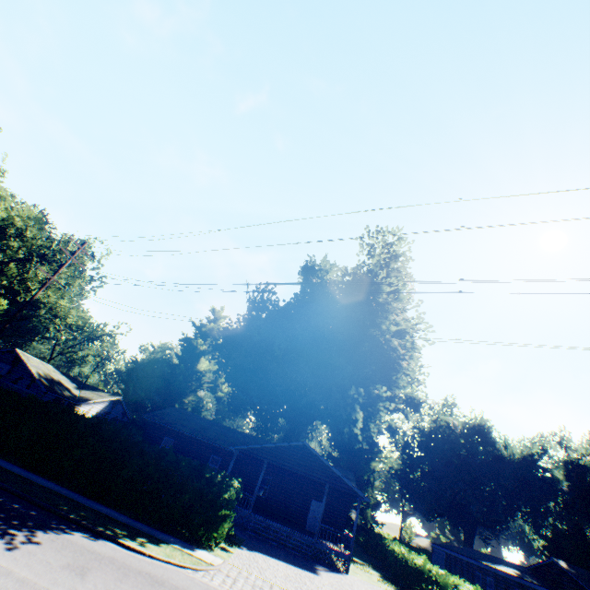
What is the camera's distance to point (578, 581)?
76.9 feet

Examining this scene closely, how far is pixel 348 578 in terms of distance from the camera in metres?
18.6

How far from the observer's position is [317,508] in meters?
25.7

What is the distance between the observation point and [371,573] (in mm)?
23156

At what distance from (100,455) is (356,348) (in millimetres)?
22711

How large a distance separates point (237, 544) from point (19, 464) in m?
12.2

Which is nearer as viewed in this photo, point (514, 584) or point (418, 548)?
point (514, 584)

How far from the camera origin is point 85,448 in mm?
15078

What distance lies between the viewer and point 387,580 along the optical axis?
22.5 meters

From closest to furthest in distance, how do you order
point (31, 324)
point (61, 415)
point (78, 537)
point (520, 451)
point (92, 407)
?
point (78, 537) → point (61, 415) → point (92, 407) → point (520, 451) → point (31, 324)

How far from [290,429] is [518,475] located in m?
32.6

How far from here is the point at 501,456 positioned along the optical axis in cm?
4303

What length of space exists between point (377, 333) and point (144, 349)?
56.1m

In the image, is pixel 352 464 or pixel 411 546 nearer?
pixel 352 464

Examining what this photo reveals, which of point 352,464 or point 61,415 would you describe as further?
point 352,464

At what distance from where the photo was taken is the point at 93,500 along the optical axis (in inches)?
540

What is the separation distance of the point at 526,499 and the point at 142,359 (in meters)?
72.3

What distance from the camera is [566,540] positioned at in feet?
178

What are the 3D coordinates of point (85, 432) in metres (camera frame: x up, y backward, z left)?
(-7.29, -15.59, 11.09)

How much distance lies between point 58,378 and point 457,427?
5575cm

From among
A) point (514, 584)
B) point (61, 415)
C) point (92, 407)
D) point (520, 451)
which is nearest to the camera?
point (61, 415)

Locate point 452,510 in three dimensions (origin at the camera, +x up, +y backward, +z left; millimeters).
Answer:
(-32403, -44406, -23660)

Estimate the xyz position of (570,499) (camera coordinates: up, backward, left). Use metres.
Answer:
(-23.84, -34.44, -32.12)
